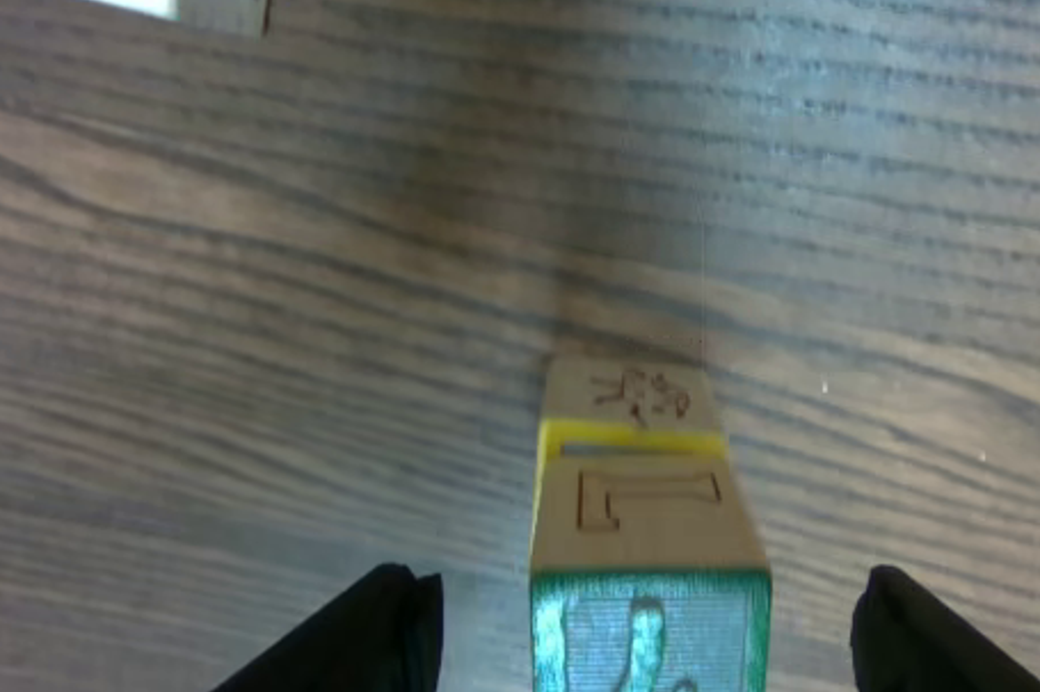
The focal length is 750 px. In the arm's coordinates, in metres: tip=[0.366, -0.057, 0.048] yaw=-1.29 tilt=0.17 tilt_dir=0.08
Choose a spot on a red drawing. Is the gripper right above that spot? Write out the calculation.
Red drawing: at (643, 389)
Going straight down, the gripper lands at: (615, 608)
Offset right in the picture ≈ 0.005 m
Offset up in the picture ≈ 0.015 m
Picture right, in the arm's axes = (cos(yaw), sin(yaw)) = (cos(-1.29), sin(-1.29)) = (0.277, -0.961)
Picture up, in the arm's axes = (-sin(yaw), cos(yaw)) = (0.961, 0.277)
Move = offset right × picture right + offset up × picture up = 0.005 × (0.277, -0.961) + 0.015 × (0.961, 0.277) = (0.016, -0.001) m
Target = tip + move = (0.366, -0.057) + (0.016, -0.001) = (0.382, -0.058) m
Distance to move = √(0.016² + (-0.001)²) = 0.016 m
Lined up (within 0.02 m)? 0.016 < 0.02, so yes
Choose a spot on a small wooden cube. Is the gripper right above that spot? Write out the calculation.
Small wooden cube: at (648, 562)
Going straight down, the gripper lands at: (615, 608)
Offset right in the picture ≈ 0.004 m
Offset up in the picture ≈ 0.009 m
Picture right, in the arm's axes = (cos(yaw), sin(yaw)) = (cos(-1.29), sin(-1.29)) = (0.277, -0.961)
Picture up, in the arm's axes = (-sin(yaw), cos(yaw)) = (0.961, 0.277)
Move = offset right × picture right + offset up × picture up = 0.004 × (0.277, -0.961) + 0.009 × (0.961, 0.277) = (0.010, -0.001) m
Target = tip + move = (0.366, -0.057) + (0.010, -0.001) = (0.376, -0.058) m
Distance to move = √(0.010² + (-0.001)²) = 0.010 m
Lined up (within 0.02 m)? 0.010 < 0.02, so yes
